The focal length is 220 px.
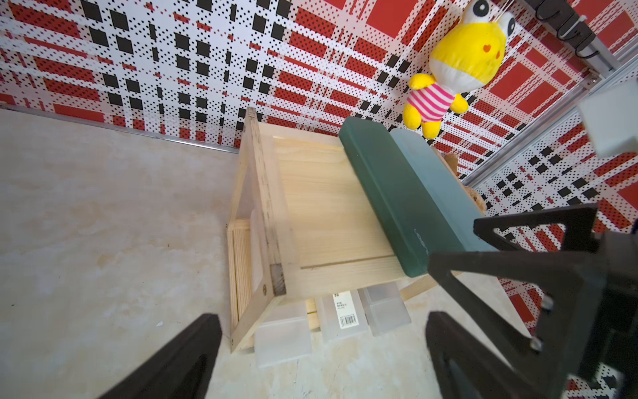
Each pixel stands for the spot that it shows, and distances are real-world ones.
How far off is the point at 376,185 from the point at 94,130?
0.497m

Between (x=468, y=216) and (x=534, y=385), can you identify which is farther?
(x=468, y=216)

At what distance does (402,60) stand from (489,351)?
504 millimetres

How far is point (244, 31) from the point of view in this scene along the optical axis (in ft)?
1.215

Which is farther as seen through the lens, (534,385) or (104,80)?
(104,80)

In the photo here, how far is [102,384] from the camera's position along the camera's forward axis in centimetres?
23.8

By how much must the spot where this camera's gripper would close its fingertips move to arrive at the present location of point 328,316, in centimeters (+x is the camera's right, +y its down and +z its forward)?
(0.8, 11.5, 23.6)

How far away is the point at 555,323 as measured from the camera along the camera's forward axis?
0.097m

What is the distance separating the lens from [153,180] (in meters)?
0.388

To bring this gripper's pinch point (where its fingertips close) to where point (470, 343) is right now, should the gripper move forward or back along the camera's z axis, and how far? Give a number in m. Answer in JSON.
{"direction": "back", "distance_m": 0.022}

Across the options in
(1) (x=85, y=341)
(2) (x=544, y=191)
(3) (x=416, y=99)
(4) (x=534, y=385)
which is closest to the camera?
(4) (x=534, y=385)

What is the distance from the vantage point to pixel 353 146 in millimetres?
280

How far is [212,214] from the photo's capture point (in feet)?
1.300

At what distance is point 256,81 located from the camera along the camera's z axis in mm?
439

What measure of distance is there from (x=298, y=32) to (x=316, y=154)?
0.251m

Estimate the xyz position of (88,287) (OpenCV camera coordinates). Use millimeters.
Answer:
(-290, 104, 277)

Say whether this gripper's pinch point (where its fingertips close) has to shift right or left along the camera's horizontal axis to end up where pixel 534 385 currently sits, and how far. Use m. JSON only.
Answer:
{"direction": "right", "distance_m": 0.098}

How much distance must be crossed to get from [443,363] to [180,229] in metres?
0.388

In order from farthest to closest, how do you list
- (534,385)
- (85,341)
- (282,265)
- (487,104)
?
(487,104) → (85,341) → (282,265) → (534,385)

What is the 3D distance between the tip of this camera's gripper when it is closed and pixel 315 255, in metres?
0.088

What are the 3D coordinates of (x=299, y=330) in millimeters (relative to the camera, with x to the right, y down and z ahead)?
(-31, 170, 305)

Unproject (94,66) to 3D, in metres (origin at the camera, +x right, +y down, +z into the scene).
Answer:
(-0.375, -0.201, 0.369)

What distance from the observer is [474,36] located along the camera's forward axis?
1.167 ft

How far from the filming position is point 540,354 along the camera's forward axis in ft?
0.344

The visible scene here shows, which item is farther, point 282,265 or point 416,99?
point 416,99

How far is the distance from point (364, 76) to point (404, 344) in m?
0.497

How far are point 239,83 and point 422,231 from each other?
41.4 centimetres
